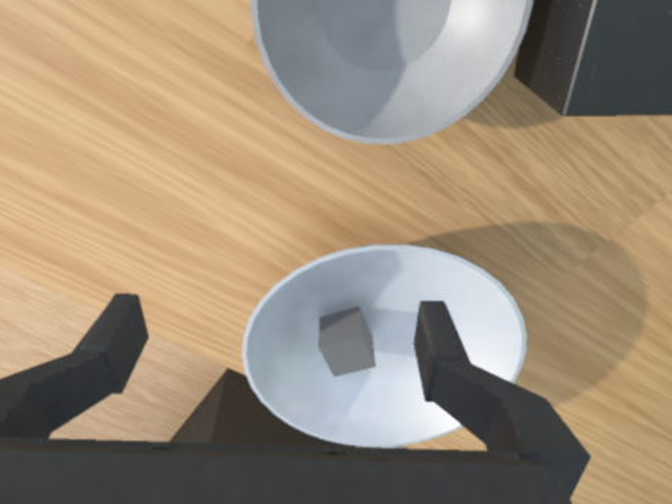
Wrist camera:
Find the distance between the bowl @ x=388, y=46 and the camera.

That's 25.2 centimetres.

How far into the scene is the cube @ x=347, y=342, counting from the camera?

Its depth is about 32.7 centimetres.

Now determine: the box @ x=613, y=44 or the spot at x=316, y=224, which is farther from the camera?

Probably the spot at x=316, y=224.

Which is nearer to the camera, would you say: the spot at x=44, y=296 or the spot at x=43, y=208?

Pretty sure it's the spot at x=43, y=208.

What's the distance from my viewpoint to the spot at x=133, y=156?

About 28.9 centimetres.

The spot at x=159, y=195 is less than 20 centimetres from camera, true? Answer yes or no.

No.

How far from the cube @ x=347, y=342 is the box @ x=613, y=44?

Straight line: 22.0 centimetres.

